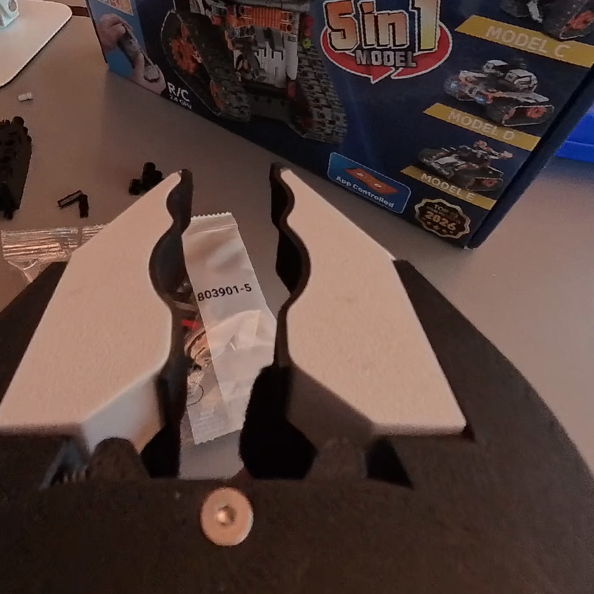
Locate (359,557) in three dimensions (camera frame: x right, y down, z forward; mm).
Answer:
(6, 26, 54)

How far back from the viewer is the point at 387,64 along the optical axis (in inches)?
7.78

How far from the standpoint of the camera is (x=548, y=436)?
73mm

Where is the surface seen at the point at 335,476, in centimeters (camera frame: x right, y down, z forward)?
(0.4, 2.2, 6.3)

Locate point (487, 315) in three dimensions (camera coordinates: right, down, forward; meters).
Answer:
(0.096, 0.004, 0.255)

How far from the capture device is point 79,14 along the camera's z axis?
36.7cm

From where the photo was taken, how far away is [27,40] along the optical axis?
1.082ft

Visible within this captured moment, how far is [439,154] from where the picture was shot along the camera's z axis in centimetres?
22.4

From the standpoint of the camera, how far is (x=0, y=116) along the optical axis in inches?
11.08

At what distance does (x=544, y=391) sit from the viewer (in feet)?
0.780

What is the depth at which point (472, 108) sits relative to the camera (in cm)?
19.6

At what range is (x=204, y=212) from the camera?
0.263 meters

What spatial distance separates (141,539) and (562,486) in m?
0.053

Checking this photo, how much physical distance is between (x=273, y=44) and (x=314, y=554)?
23.5 cm
